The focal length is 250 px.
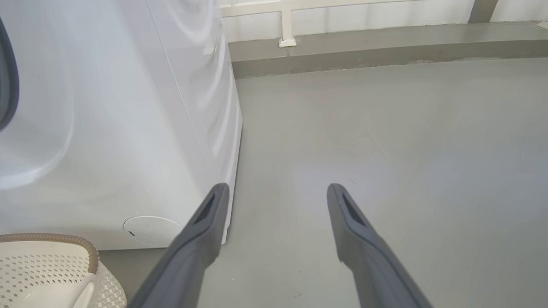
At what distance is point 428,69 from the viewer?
85.4cm

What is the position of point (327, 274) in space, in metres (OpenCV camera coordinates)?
(0.088, 0.198, 0.410)

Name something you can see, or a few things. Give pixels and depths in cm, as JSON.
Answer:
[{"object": "big white washing machine", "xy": [123, 121], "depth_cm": 24.7}]

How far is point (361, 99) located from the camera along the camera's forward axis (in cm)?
76.2

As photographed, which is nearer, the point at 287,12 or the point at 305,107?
the point at 305,107

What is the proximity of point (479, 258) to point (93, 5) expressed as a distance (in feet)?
1.95

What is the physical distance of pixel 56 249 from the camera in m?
0.36

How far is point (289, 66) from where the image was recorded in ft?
2.97

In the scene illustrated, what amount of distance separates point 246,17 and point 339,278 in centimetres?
91.1

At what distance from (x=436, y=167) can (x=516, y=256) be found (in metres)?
0.21

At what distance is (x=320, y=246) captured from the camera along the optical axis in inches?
17.49

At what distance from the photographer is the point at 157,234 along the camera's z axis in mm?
407

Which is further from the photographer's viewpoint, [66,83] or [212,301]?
[212,301]

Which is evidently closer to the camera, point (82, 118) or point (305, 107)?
point (82, 118)

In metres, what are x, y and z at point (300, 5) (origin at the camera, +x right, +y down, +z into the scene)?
(0.091, -0.512, 0.838)

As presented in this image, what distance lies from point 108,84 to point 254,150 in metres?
0.43

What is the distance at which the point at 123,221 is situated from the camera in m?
0.38

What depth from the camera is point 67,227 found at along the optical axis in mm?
387
